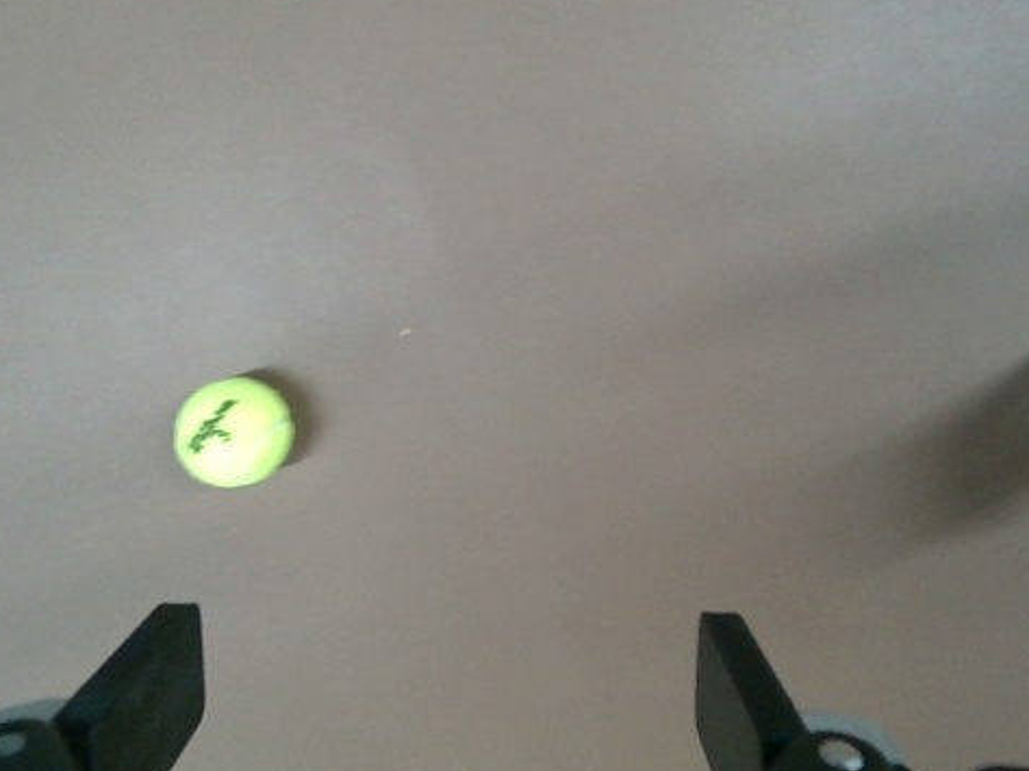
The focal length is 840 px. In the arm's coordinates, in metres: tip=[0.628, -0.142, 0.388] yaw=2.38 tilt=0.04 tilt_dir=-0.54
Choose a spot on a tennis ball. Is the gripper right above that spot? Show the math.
Tennis ball: pixel (233, 431)
Where the gripper would land: (511, 378)
Gap right in the image ≈ -0.166 m
Gap up in the image ≈ -0.020 m
Image right, in the arm's axes = (cos(yaw), sin(yaw)) = (cos(2.38), sin(2.38)) = (-0.724, 0.690)
Image up, in the arm's axes = (-sin(yaw), cos(yaw)) = (-0.690, -0.724)
Move = gap right × image right + gap up × image up = -0.166 × (-0.724, 0.690) + (-0.020) × (-0.690, -0.724) = (0.134, -0.100) m
Target = tip + move = (0.628, -0.142) + (0.134, -0.100) = (0.762, -0.242) m
Distance to move = √(0.134² + (-0.100)²) = 0.167 m
Lined up (within 0.02 m)? 0.167 ≥ 0.02, so no
